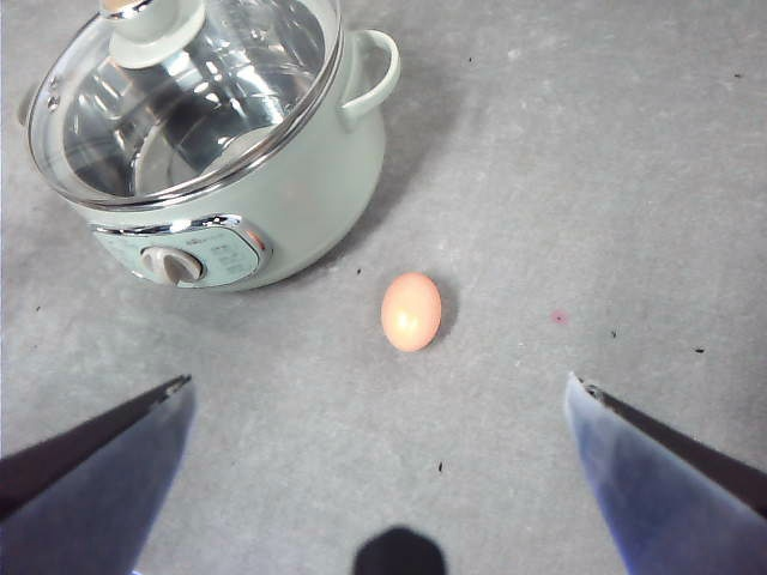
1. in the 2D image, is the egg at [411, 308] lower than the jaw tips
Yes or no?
No.
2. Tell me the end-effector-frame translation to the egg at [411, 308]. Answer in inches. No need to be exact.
1 in to the right / 3 in down / 9 in forward.
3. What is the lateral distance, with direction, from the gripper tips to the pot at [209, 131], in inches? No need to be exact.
6 in to the left.
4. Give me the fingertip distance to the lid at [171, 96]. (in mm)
426 mm.
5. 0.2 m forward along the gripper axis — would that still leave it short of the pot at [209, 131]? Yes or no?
Yes.
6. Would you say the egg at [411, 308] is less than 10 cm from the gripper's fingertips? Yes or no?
No.
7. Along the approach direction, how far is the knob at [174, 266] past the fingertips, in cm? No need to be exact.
23 cm.
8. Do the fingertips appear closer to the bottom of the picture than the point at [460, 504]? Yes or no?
No.
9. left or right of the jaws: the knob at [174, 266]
Left.
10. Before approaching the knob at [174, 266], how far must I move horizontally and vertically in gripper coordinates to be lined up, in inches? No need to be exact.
6 in to the left / 2 in down.
